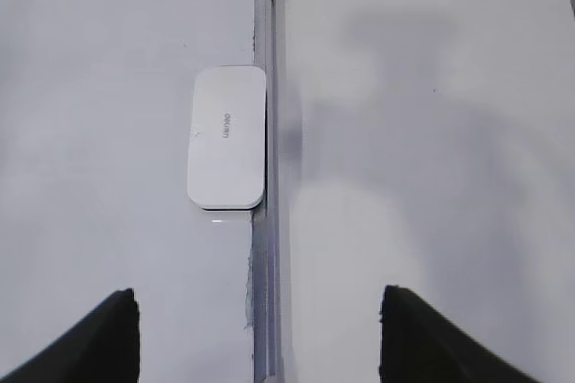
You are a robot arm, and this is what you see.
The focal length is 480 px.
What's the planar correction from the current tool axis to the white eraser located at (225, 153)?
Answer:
left 0.8 in; down 1.5 in
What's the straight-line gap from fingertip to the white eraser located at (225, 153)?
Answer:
about 10.9 in
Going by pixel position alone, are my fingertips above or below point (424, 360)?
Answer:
above
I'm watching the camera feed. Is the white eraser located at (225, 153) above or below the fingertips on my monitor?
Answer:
above
